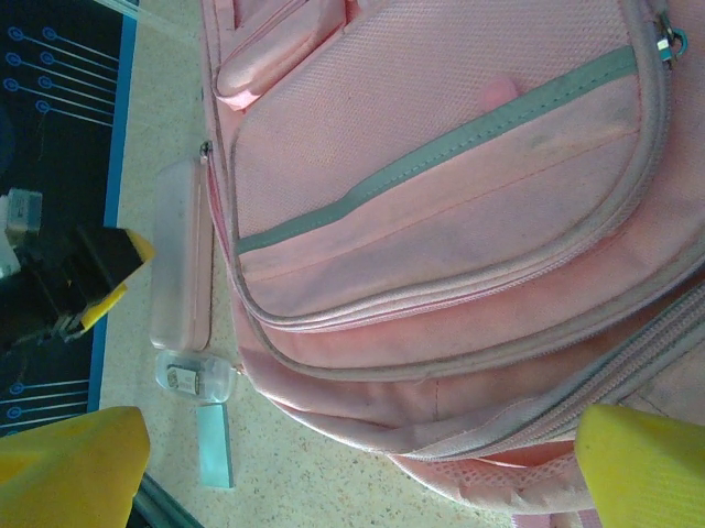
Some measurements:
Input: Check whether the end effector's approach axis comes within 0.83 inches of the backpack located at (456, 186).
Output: no
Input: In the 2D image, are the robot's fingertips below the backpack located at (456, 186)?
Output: yes
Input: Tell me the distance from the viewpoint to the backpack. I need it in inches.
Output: 7.1 inches
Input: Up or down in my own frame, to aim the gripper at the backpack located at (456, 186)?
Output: up
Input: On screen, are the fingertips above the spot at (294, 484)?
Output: yes
